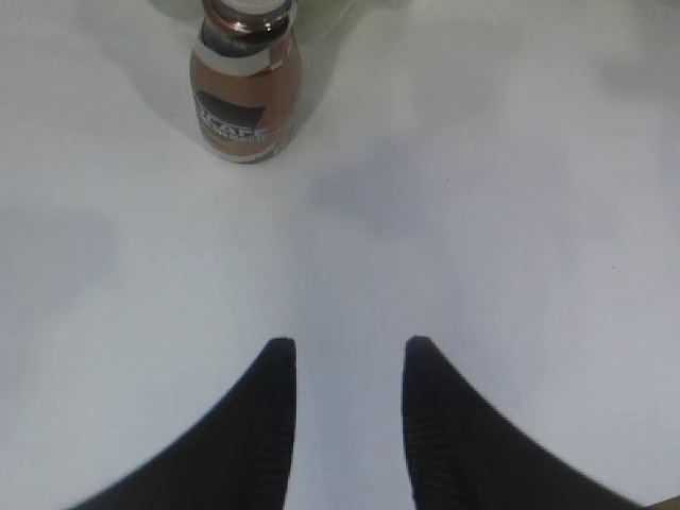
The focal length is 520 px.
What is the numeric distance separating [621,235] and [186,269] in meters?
0.304

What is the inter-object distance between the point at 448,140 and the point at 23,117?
0.893 feet

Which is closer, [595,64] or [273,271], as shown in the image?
[273,271]

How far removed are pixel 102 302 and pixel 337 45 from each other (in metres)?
0.228

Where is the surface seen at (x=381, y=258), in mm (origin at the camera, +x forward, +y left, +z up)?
(345, -27, -14)

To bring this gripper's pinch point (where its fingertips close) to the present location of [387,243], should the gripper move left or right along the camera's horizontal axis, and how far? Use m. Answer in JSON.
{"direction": "right", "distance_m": 0.029}

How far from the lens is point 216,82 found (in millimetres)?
246

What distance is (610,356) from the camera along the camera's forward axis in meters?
0.363

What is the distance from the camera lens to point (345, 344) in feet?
1.086

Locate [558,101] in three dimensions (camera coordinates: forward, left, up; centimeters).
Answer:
(39.1, -16.1, 10.1)

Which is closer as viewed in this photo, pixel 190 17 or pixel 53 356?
pixel 53 356

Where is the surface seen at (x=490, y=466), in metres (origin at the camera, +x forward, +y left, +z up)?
(0.070, -0.020, -0.031)

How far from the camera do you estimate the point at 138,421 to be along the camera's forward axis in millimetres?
302

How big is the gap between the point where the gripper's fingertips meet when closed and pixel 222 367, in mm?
213

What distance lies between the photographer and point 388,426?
327 millimetres

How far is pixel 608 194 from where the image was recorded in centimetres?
38.5

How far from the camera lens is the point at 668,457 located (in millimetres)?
360

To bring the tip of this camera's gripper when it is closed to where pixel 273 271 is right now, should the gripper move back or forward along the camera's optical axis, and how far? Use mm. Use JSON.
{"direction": "forward", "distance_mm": 210}

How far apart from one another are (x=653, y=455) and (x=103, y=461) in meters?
0.352

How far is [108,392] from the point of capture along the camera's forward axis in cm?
30.1

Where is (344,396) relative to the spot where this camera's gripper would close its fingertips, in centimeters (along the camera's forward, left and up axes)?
(20.5, 0.0, -6.7)

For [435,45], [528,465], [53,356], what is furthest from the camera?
[435,45]

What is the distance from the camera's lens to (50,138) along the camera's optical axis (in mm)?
320

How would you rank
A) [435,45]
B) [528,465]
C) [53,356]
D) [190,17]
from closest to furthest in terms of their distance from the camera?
1. [528,465]
2. [53,356]
3. [190,17]
4. [435,45]

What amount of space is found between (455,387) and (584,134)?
0.352m

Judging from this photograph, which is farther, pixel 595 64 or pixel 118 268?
pixel 595 64

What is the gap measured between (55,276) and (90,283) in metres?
0.019
